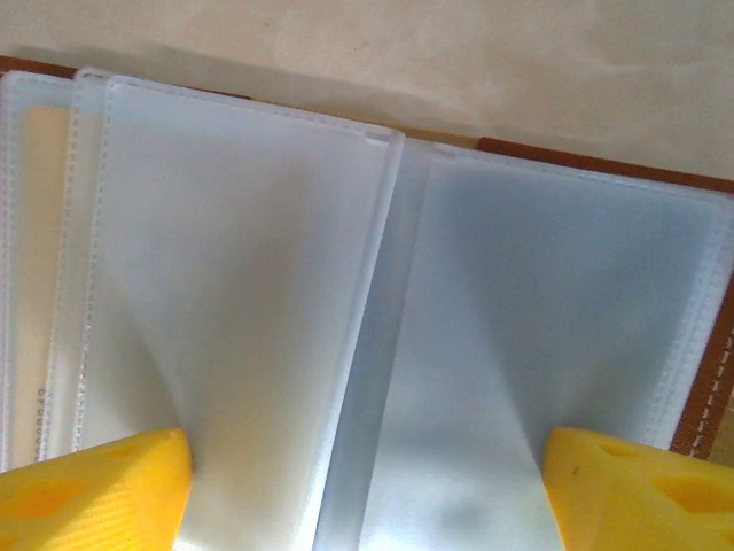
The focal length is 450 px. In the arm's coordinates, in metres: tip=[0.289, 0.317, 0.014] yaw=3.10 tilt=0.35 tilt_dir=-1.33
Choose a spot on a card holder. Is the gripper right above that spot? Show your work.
Card holder: at (31, 217)
Going straight down, the gripper lands at: (371, 443)
Offset right in the picture: about -0.076 m
Offset up in the picture: about 0.048 m
Picture right, in the arm's axes = (cos(yaw), sin(yaw)) = (cos(3.10), sin(3.10)) = (-0.999, 0.042)
Picture up, in the arm's axes = (-sin(yaw), cos(yaw)) = (-0.042, -0.999)
Move = offset right * picture right + offset up * picture up = -0.076 * (-0.999, 0.042) + 0.048 * (-0.042, -0.999) = (0.074, -0.051) m
Target = tip + move = (0.289, 0.317) + (0.074, -0.051) = (0.363, 0.266) m
Length of the move = sqrt(0.074^2 + (-0.051)^2) = 0.090 m
Lined up (within 0.02 m)? 0.090 >= 0.02, so no
